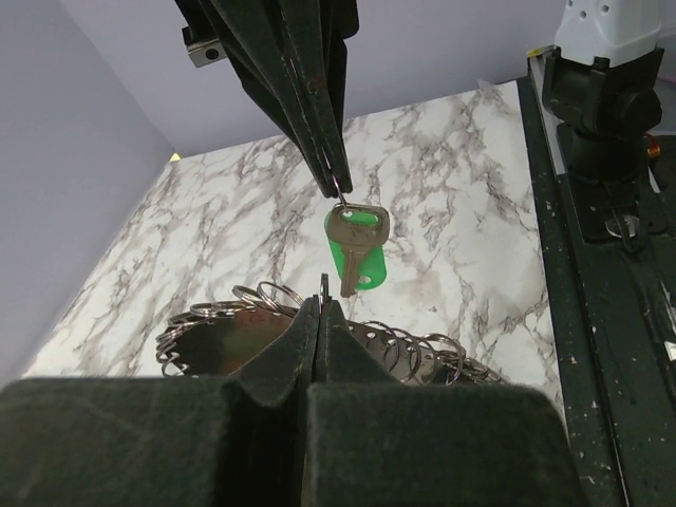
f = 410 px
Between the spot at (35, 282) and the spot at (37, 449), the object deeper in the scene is the spot at (35, 282).
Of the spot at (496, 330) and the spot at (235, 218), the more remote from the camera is the spot at (235, 218).
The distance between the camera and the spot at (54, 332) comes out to 64.1 cm.
